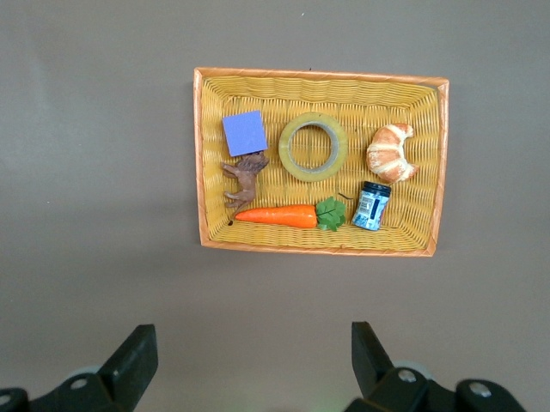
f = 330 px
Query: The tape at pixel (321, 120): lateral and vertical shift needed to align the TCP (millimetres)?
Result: 86 to the right, 155 up
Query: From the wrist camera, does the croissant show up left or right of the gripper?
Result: right
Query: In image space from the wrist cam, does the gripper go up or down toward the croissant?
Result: up
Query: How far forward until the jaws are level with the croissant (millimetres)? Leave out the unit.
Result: 386
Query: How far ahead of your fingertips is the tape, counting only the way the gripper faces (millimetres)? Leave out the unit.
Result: 387
